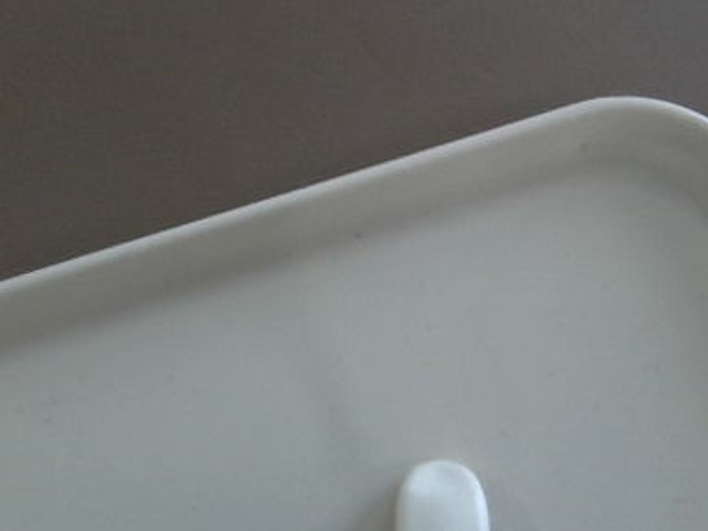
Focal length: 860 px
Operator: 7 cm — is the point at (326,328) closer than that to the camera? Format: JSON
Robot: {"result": false}
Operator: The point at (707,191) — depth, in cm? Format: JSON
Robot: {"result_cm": 17.8}
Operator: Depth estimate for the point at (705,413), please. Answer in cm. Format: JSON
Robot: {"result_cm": 17.4}
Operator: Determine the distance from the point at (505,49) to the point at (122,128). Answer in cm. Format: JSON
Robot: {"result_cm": 8.4}
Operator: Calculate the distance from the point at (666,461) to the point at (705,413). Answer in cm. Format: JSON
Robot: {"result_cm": 1.3}
